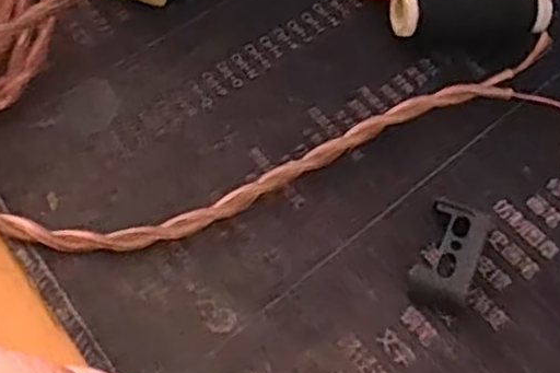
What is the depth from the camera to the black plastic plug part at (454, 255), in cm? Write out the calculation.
Opposite edges: (462, 205), (430, 306)
Physical size across the line of sight ≈ 3.7 cm
Apparent size = √((462 − 430)² + (306 − 205)²) = 106 px
Focal length ≈ 740 px
Depth = focal length × physical size ÷ apparent size = 740 × 3.7 ÷ 106 = 25.8 cm
